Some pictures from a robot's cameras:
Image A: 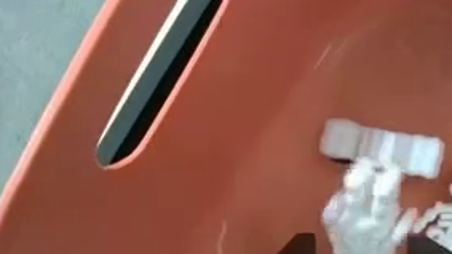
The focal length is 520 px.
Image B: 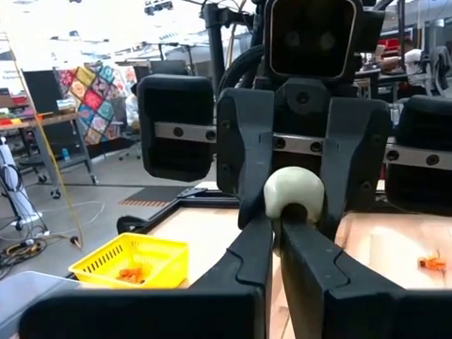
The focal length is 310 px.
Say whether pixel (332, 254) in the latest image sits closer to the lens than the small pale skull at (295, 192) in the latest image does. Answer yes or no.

Yes

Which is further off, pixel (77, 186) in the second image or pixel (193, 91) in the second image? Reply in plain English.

Pixel (77, 186) in the second image lies farther out.

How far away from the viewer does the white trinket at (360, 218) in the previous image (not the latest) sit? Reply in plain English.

The depth is 13.8 centimeters.

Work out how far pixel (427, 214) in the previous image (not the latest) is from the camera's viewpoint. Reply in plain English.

13.2 centimeters or so.

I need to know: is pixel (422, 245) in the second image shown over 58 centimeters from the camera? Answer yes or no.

No

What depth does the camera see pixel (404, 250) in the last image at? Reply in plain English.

That's 44.5 centimeters.

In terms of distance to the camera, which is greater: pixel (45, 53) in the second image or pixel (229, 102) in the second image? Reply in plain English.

Farther: pixel (45, 53) in the second image

